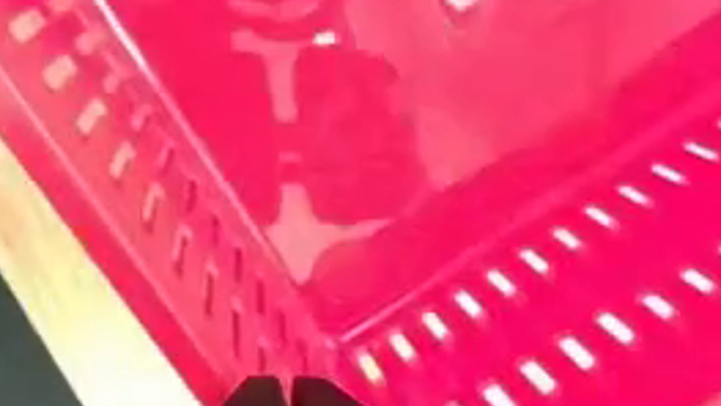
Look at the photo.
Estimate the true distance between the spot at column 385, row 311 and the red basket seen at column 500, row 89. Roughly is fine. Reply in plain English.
51 millimeters or so.
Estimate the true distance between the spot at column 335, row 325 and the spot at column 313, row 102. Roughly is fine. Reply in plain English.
46 millimeters or so.
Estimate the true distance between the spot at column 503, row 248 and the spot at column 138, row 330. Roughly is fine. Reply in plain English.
77 millimeters or so.
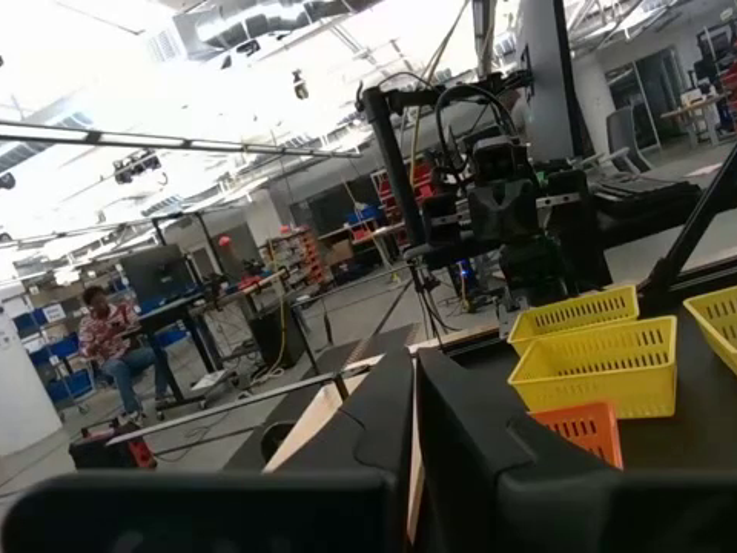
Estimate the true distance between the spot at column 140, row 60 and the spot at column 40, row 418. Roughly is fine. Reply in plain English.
2954 millimeters or so.
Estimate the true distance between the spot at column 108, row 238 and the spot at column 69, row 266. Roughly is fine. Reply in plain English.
395 millimeters or so.
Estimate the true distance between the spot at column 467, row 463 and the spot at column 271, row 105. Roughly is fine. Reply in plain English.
4662 millimeters or so.
